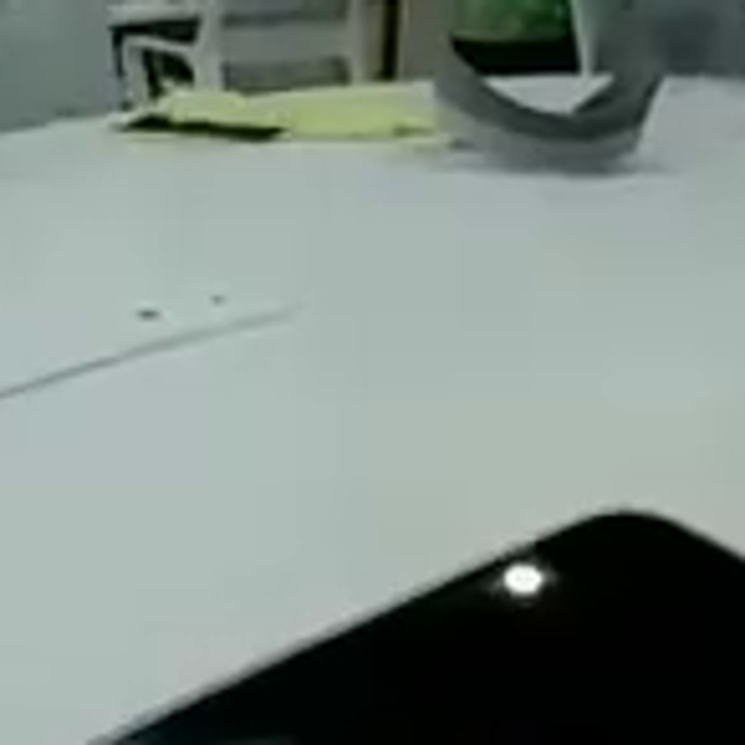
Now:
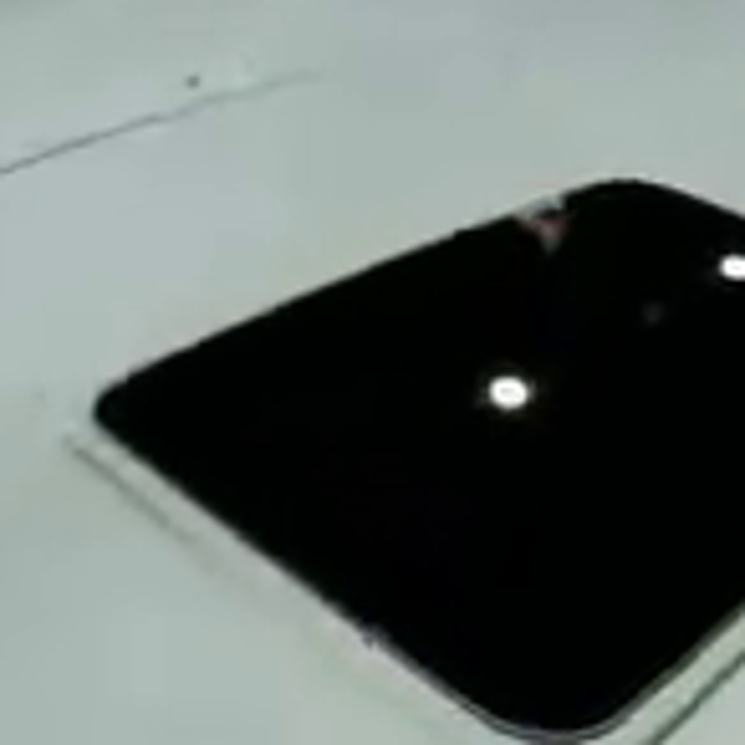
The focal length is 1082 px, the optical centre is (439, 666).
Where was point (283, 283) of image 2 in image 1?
[193, 638]
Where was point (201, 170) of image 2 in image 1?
[136, 442]
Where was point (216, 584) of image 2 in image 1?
out of view
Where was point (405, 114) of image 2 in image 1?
[386, 375]
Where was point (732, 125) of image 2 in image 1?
out of view
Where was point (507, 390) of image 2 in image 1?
out of view
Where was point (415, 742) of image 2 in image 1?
out of view
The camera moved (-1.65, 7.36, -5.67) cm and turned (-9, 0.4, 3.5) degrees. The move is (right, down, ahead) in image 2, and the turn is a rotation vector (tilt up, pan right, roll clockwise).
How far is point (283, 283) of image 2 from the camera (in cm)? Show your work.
In image 1: (193, 638)
Lens distortion: too large to triangulate
Depth by eye ≈ 31.5 cm
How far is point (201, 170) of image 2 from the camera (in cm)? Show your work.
In image 1: (136, 442)
Lens distortion: too large to triangulate
Depth by eye ≈ 38.8 cm
